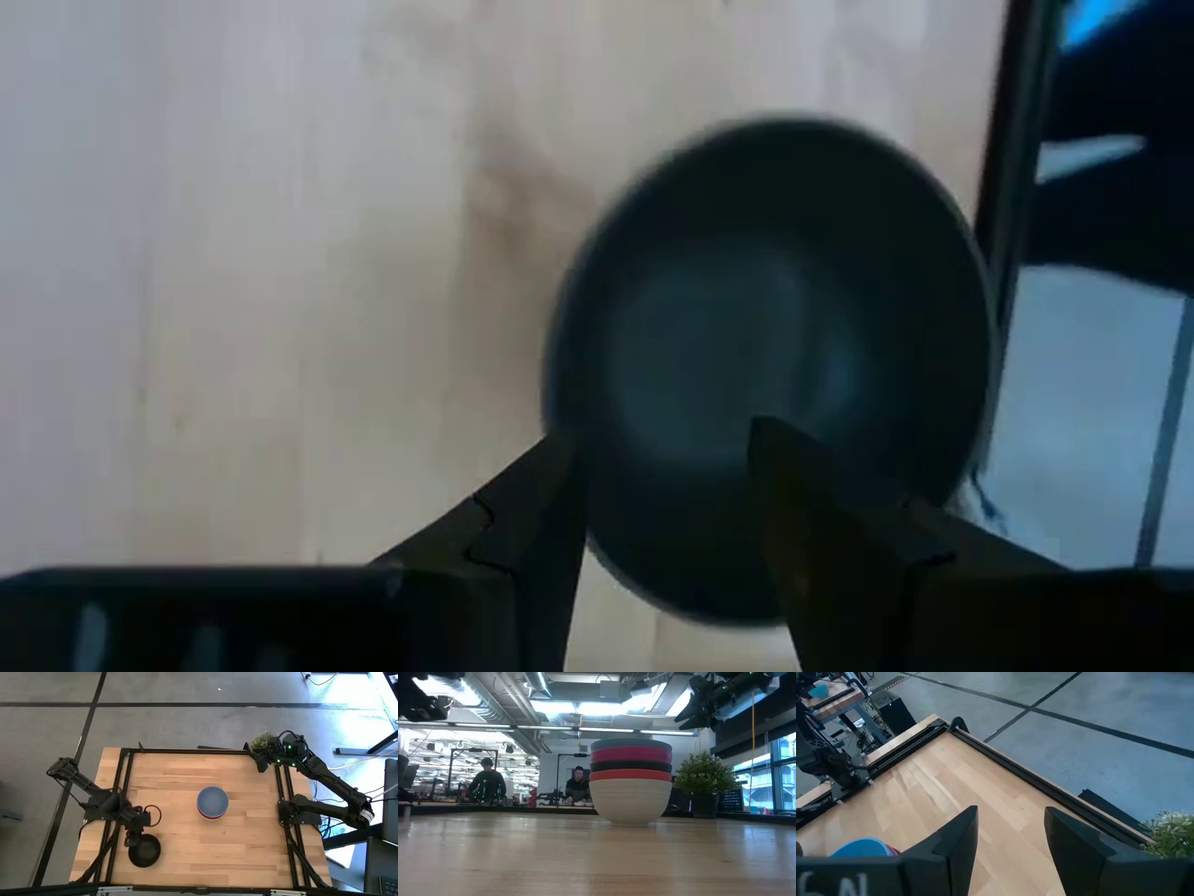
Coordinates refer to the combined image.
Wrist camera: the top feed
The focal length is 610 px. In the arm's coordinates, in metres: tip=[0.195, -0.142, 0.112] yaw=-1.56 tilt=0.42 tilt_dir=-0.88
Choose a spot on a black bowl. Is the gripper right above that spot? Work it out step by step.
Black bowl: at (775, 355)
Spot straight below the gripper: (520, 366)
Gap right in the picture ≈ 0.101 m
Gap up in the picture ≈ 0.002 m
Picture right, in the arm's axes = (cos(yaw), sin(yaw)) = (cos(-1.56), sin(-1.56)) = (0.011, -1.000)
Picture up, in the arm's axes = (-sin(yaw), cos(yaw)) = (1.000, 0.011)
Move = gap right × picture right + gap up × picture up = 0.101 × (0.011, -1.000) + 0.002 × (1.000, 0.011) = (0.003, -0.101) m
Goal = tip + move = (0.195, -0.142) + (0.003, -0.101) = (0.198, -0.243) m
Distance to move = √(0.003² + (-0.101)²) = 0.101 m
Lined up (within 0.02 m)? 0.101 ≥ 0.02, so no
